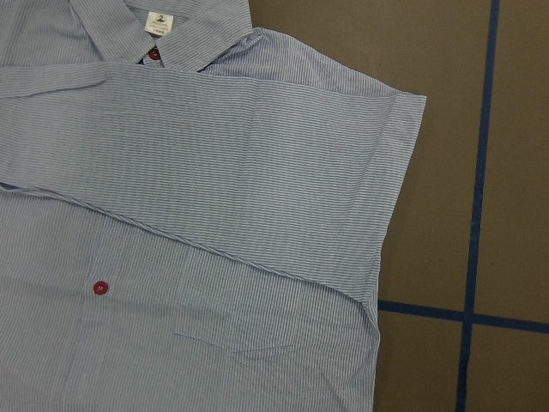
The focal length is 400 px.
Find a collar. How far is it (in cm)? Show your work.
Location: (214, 25)
Endpoints: (89, 35), (244, 35)
Size in pixels = 244 - 89 = 155 px
Physical size ≈ 15.7 cm
Depth = focal length · physical size / size in pixels = 400 · 15.7 / 155 = 40.5 cm
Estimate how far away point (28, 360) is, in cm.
35.7
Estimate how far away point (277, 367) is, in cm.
37.2
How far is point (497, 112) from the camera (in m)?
0.430
